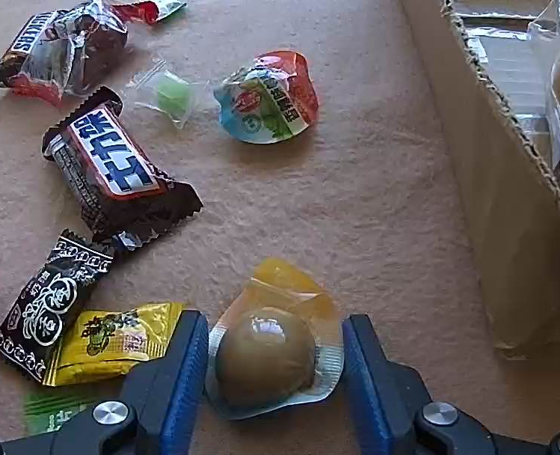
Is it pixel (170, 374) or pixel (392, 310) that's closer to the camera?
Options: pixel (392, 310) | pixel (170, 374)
pixel (170, 374)

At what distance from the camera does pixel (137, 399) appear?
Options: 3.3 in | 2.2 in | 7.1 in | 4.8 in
3.3 in

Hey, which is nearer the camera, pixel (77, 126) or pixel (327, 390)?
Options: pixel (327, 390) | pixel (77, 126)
pixel (327, 390)

